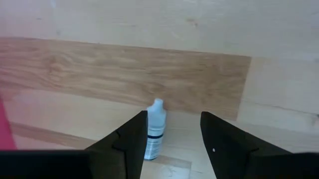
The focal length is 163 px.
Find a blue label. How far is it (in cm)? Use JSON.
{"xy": [155, 130], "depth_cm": 11.8}
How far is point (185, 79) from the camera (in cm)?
11.6
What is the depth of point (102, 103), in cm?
13.9
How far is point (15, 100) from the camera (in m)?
0.164
